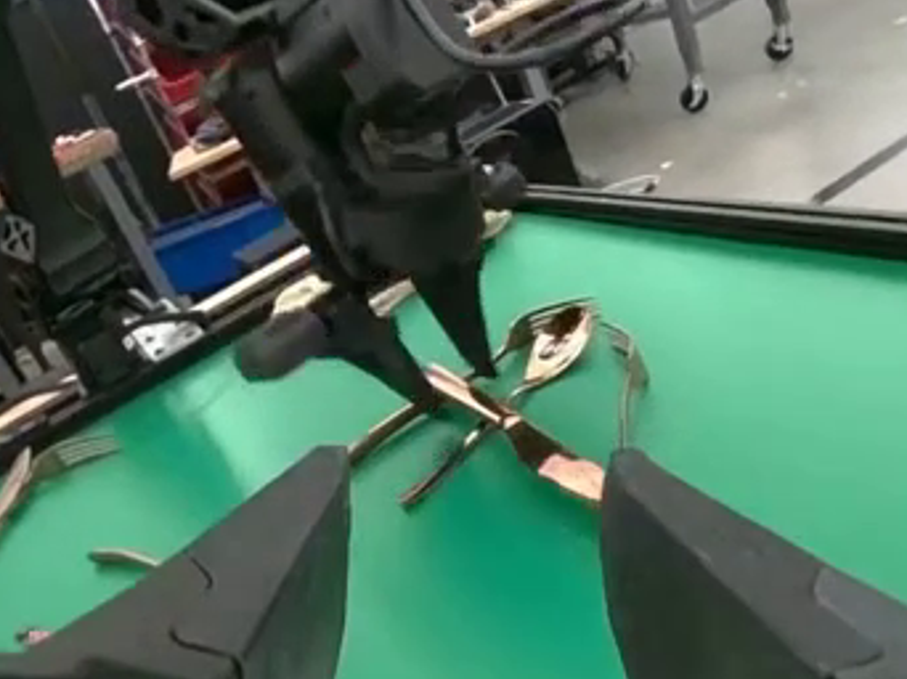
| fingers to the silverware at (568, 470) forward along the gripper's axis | 24.0 centimetres. |
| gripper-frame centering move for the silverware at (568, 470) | 6.7 centimetres right / 13.8 centimetres down. |
